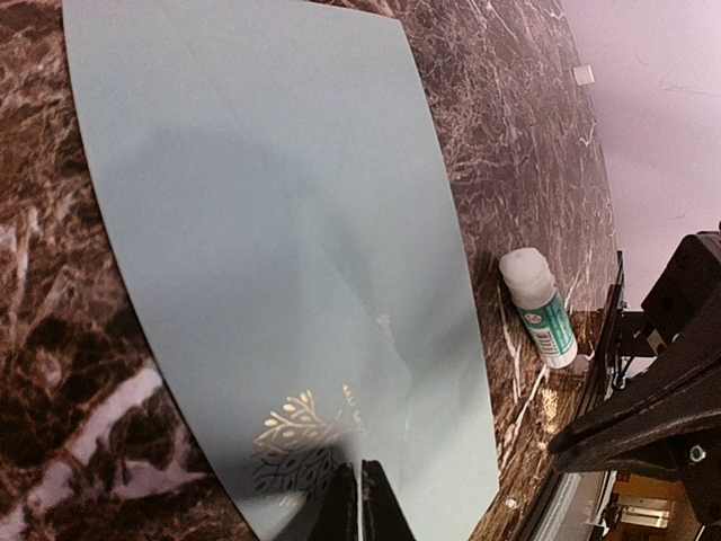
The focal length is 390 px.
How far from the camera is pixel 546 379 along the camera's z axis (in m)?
0.226

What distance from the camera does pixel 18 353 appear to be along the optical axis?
0.047 m

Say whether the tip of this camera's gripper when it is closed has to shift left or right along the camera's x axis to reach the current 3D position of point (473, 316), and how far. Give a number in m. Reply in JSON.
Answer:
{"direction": "right", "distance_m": 0.045}

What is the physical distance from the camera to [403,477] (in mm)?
115

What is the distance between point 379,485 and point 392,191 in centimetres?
8.0

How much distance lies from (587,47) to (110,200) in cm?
66.8

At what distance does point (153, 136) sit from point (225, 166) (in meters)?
0.017

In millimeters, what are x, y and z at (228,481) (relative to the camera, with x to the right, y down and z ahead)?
(-27, 46, 73)

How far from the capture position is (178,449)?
0.067 meters

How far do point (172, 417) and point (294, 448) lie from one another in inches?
1.25

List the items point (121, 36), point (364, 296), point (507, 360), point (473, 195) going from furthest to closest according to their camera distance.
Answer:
point (507, 360), point (473, 195), point (364, 296), point (121, 36)

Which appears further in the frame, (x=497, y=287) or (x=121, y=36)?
(x=497, y=287)

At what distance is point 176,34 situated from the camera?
66 millimetres

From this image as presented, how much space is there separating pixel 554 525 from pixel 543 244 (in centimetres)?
27.4

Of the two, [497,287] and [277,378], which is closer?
[277,378]

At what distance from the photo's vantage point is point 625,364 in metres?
0.447

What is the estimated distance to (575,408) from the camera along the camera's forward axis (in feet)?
0.974

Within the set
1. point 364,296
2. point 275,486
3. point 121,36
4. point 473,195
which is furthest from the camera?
point 473,195

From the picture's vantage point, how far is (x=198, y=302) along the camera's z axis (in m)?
0.072

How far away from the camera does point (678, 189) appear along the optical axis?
46.9 cm

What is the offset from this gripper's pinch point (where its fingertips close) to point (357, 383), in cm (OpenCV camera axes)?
(-0.1, -2.4, 0.9)

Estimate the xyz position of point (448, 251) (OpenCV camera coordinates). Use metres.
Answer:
(0.034, -0.007, 0.132)

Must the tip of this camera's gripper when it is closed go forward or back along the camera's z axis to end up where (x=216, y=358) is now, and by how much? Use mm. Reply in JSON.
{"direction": "back", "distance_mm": 19}

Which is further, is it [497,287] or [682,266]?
[497,287]

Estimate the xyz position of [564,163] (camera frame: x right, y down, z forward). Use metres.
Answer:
(0.177, -0.089, 0.279)

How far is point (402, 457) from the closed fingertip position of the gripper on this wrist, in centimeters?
2.7

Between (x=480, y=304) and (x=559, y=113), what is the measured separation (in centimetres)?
24.0
